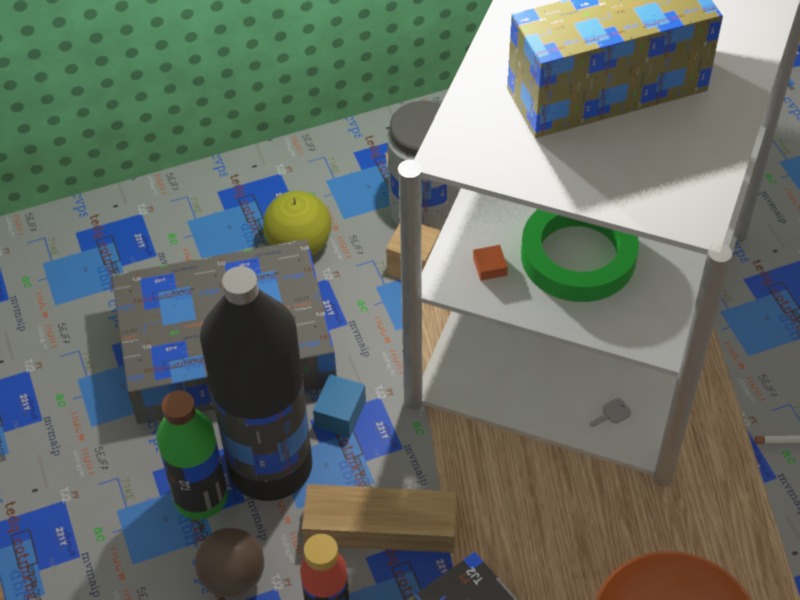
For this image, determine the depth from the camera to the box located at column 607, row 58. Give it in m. 1.2
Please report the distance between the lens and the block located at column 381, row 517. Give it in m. 1.4
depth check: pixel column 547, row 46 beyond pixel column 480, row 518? No
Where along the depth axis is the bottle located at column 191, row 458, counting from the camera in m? 1.4
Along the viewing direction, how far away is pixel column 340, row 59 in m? 1.9
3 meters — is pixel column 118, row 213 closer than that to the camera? Yes
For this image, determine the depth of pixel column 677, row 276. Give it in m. 1.4
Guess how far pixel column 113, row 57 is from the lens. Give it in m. 1.7
